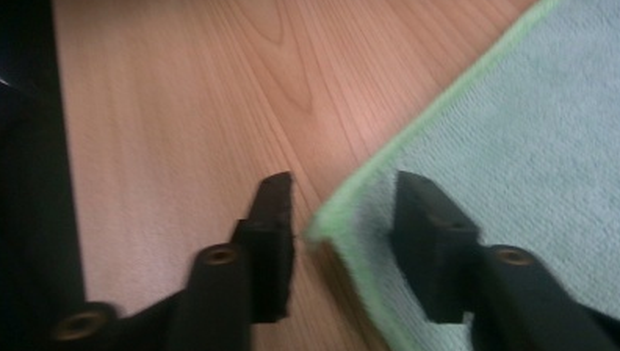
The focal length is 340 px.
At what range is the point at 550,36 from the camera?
0.485 ft

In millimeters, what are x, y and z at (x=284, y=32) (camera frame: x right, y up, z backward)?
(-12, 68, -163)

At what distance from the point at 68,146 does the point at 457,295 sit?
160 millimetres

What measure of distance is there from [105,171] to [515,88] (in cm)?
17.3

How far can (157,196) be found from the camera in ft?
0.439

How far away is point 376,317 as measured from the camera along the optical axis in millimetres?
110

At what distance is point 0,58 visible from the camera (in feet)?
0.562

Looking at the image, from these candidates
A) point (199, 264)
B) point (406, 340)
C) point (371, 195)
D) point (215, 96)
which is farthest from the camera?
point (215, 96)

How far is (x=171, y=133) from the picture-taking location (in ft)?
0.475

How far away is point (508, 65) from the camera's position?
0.472 ft

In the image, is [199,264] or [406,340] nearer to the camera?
[199,264]

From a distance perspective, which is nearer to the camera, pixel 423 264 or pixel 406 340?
pixel 423 264

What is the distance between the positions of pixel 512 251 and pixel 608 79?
118 mm

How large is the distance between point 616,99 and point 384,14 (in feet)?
0.333

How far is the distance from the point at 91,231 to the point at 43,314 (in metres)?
0.032

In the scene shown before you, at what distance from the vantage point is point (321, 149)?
136mm

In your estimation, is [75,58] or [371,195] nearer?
[371,195]

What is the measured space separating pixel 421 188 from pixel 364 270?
0.140 ft

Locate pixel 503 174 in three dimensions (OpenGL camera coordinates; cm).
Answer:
(7.2, 0.0, -12.5)

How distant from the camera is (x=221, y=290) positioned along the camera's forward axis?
0.061 metres

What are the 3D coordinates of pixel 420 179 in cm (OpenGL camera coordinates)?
(3.0, -0.1, -9.3)

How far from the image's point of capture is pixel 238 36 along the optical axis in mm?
164

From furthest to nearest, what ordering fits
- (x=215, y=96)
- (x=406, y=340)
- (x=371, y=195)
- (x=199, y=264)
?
(x=215, y=96)
(x=371, y=195)
(x=406, y=340)
(x=199, y=264)
